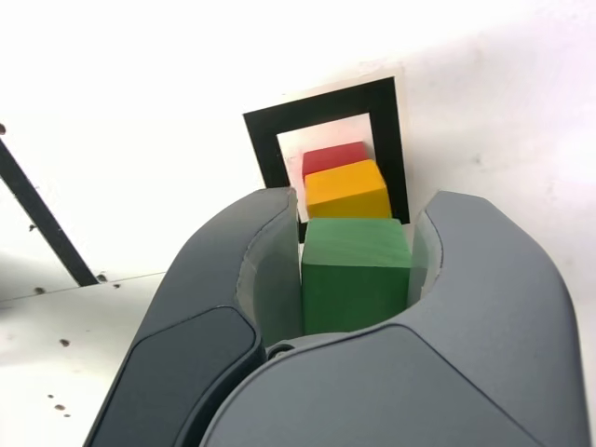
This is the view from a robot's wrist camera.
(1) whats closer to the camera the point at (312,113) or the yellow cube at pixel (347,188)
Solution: yellow cube at pixel (347,188)
